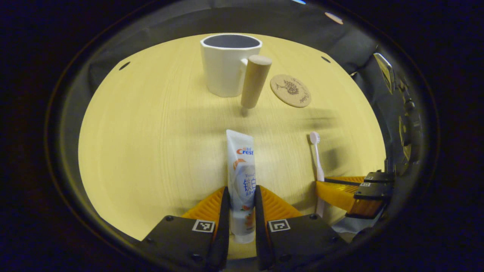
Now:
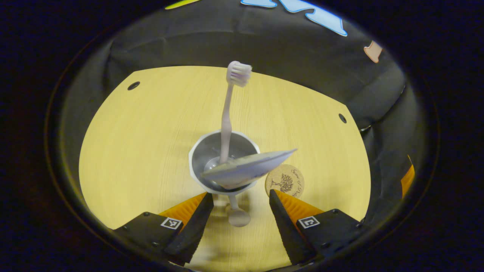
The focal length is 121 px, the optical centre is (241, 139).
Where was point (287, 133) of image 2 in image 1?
[277, 62]
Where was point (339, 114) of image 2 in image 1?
[322, 56]
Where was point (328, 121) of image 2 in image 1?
[314, 61]
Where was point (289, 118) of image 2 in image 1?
[275, 54]
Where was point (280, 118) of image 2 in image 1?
[267, 54]
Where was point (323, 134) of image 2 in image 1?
[312, 67]
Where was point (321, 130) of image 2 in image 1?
[308, 64]
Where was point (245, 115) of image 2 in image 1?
hidden
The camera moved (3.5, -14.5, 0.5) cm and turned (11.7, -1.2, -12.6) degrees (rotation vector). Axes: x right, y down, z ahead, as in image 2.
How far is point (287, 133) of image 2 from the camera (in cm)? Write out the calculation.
Same point in image 1: (277, 62)
Lens distortion: too large to triangulate
Estimated depth ≈ 30.7 cm
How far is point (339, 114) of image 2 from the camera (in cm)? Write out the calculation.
Same point in image 1: (322, 56)
Lens distortion: too large to triangulate
Estimated depth ≈ 44.1 cm
